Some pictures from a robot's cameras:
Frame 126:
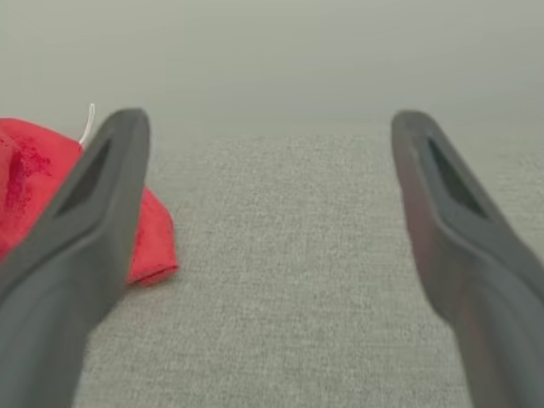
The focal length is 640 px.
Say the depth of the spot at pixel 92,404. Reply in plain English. 26.5 cm from the camera.
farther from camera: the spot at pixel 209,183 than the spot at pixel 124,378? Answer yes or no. yes
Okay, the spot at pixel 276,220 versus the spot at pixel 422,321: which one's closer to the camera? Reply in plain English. The spot at pixel 422,321, I think.
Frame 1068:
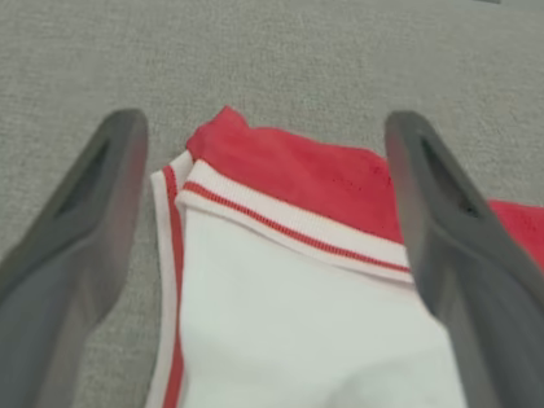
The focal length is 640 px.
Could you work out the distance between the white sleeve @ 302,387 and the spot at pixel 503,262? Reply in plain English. I get 11.6 cm.
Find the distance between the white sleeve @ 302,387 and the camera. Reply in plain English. Its depth is about 18.4 cm.
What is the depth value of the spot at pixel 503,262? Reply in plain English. The camera is 7.7 cm from the spot at pixel 503,262.
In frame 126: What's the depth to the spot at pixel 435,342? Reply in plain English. Roughly 26.9 cm.
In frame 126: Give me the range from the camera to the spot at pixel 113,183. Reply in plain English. 8.7 cm or so.
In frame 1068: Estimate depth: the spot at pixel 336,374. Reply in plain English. Maybe 18.6 cm.
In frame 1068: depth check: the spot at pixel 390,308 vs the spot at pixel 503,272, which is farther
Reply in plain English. The farther one is the spot at pixel 390,308.
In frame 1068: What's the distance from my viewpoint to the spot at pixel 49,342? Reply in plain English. The spot at pixel 49,342 sits about 7.0 cm away.
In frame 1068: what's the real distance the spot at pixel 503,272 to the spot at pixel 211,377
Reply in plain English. approx 12.0 cm
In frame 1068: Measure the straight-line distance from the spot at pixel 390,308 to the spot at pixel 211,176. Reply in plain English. It's about 7.1 cm.
